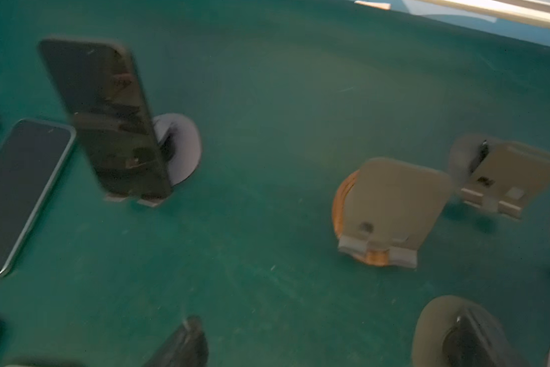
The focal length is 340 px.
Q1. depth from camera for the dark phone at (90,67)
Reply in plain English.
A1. It's roughly 0.251 meters from the lens.

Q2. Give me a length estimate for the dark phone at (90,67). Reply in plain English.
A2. Somewhere around 0.143 meters.

